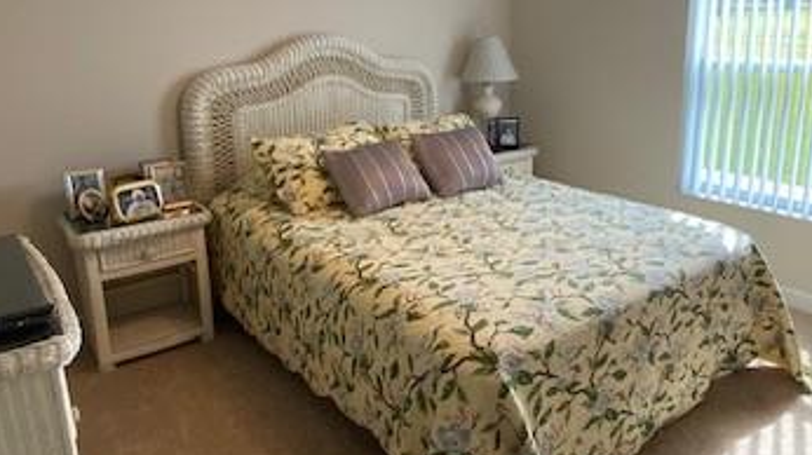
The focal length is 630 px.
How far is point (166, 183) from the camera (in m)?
2.822
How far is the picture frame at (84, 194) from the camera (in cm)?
259.6
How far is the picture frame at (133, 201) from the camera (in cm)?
260.2
